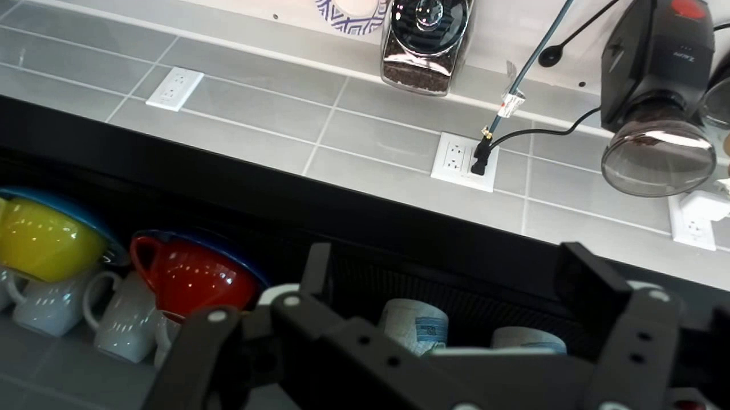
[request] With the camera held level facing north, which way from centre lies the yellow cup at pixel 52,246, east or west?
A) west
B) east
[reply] A
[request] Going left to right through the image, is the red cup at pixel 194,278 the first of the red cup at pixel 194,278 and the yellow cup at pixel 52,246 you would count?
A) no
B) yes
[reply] A
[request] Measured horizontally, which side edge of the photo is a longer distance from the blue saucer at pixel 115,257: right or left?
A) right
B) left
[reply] A
